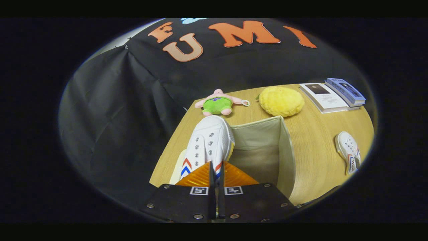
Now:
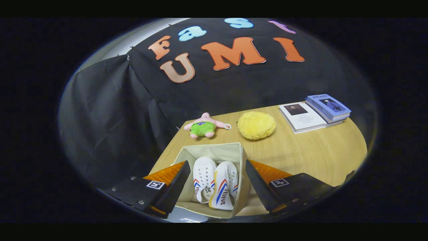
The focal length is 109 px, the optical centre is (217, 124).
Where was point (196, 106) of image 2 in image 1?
[205, 85]
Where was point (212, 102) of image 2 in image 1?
[223, 80]
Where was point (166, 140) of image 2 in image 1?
[174, 123]
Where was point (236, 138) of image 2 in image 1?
[258, 116]
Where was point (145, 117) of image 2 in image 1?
[150, 101]
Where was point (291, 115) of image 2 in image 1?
[315, 94]
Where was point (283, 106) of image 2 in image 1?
[304, 85]
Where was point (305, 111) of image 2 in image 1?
[327, 92]
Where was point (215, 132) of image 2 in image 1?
[233, 109]
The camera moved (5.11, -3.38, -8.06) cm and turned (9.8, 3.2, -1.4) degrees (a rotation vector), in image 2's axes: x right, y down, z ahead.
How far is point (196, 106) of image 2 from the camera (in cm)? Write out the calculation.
Same point in image 1: (205, 85)
Lens distortion: too large to triangulate
Estimated depth ≈ 89.9 cm
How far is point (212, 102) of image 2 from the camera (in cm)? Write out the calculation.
Same point in image 1: (223, 80)
Lens distortion: too large to triangulate
Estimated depth ≈ 84.6 cm
